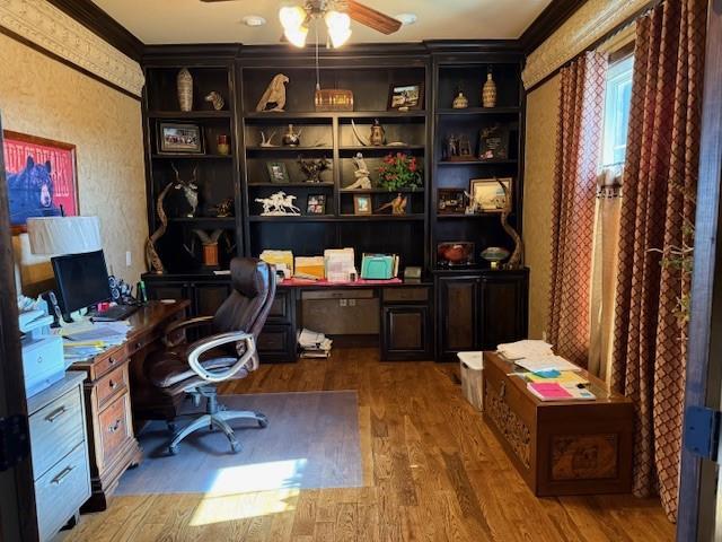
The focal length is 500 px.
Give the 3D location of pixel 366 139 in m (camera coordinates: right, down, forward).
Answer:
(0.05, -1.23, 4.64)

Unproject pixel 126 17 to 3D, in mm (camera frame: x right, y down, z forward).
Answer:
(-1667, -1803, 3545)

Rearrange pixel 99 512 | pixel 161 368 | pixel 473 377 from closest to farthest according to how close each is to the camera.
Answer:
pixel 99 512 < pixel 161 368 < pixel 473 377

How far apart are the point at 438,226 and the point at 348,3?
8.12ft

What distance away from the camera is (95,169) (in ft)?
11.5

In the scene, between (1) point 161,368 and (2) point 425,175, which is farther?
(2) point 425,175

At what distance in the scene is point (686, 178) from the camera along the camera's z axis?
1979mm

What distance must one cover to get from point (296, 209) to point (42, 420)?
3008 millimetres

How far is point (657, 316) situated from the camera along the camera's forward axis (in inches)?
89.3

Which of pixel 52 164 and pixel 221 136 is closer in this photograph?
pixel 52 164

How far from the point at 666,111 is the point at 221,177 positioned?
145 inches

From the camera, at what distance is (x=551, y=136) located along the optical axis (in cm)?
376

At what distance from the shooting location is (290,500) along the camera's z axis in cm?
234

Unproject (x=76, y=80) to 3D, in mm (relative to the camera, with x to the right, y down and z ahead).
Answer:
(-1855, -1238, 3242)

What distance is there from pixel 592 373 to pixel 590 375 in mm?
343

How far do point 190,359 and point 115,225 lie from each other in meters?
1.73

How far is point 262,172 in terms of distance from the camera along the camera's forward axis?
474cm

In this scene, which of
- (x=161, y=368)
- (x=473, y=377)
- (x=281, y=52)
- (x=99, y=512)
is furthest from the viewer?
(x=281, y=52)

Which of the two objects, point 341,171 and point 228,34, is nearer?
point 228,34

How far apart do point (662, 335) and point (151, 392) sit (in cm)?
286

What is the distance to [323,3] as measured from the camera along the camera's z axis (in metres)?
2.47

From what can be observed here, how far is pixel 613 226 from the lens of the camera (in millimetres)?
2859

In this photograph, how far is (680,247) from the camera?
206 centimetres
